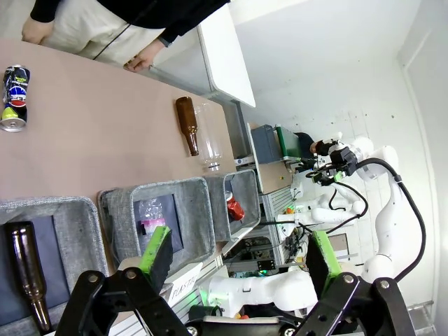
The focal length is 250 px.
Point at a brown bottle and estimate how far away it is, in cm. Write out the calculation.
Position in the image: (184, 104)
Edges: (182, 97), (194, 155)
Apparent size = sqrt((194 - 182)^2 + (155 - 97)^2) = 59 px
True size ≈ 19.4 cm
Distance from the camera = focal length * true size / apparent size = 250 * 19.4 / 59 = 82.2 cm
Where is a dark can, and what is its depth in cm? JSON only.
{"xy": [16, 80], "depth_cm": 30.9}
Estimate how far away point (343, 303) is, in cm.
7.8
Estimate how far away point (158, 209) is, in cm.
64.3
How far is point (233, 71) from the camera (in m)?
1.430
